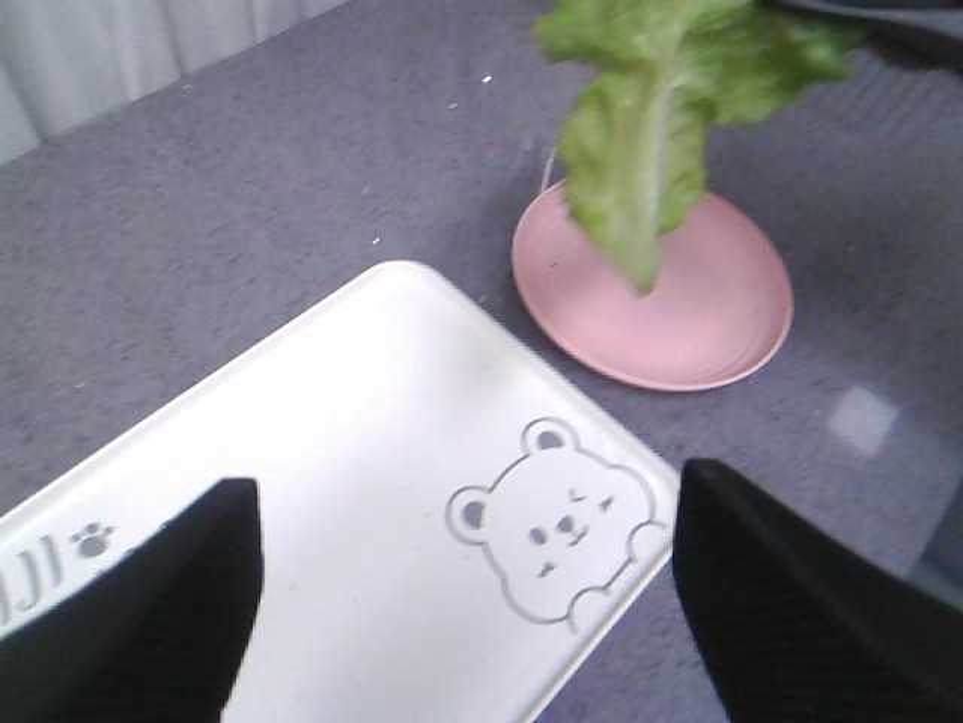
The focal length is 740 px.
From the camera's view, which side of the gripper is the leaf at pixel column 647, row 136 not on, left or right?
left
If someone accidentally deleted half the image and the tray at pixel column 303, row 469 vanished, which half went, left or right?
left
